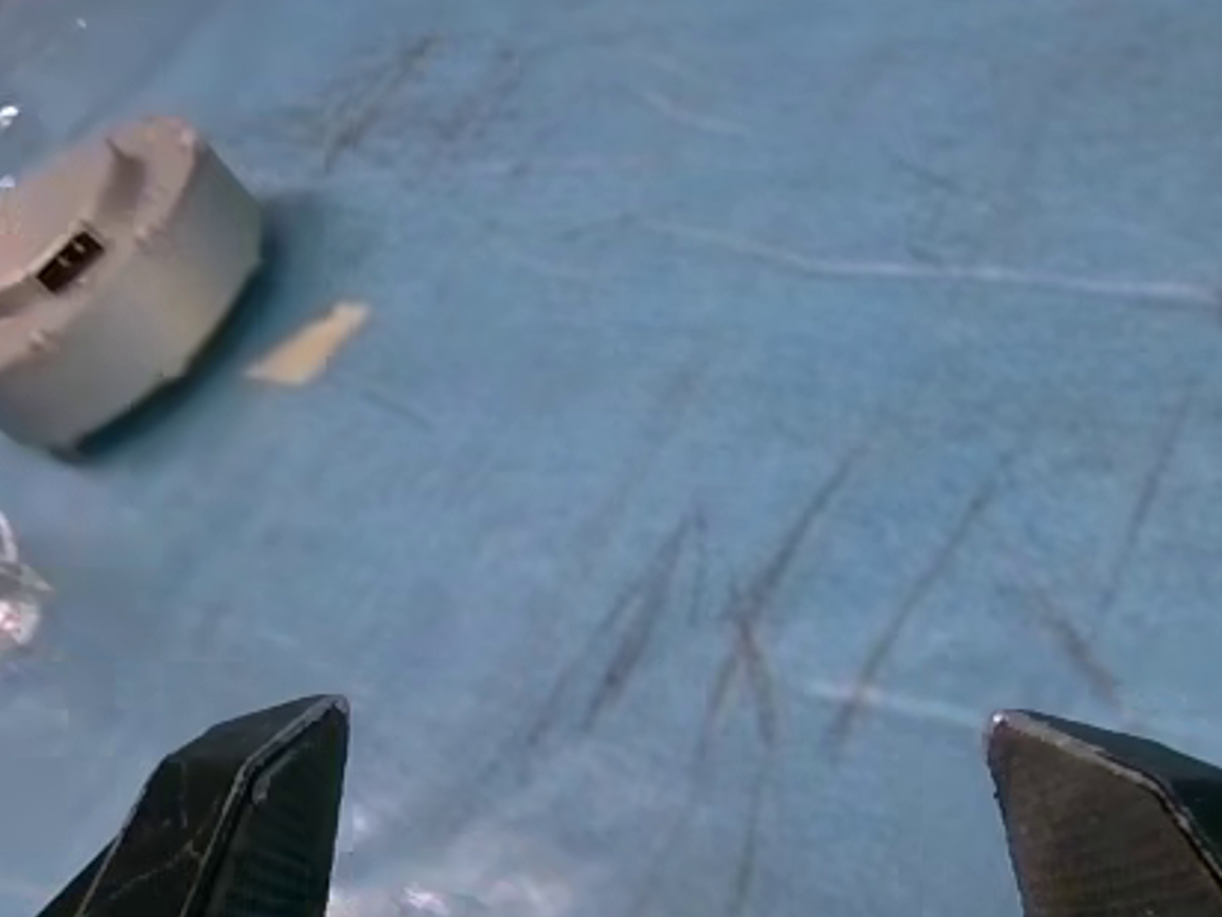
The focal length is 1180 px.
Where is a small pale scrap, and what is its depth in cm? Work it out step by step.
Location: (298, 345)
Edges: (267, 381), (369, 309)
Span in the image = sqrt((369 - 267)^2 + (381 - 309)^2) = 125 px
Actual span ≈ 2.9 cm
Depth = focal length * actual span / span in the image = 1180 * 2.9 / 125 = 27.4 cm
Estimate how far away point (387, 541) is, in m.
0.219
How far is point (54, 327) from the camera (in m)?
0.263
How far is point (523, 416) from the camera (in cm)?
21.9
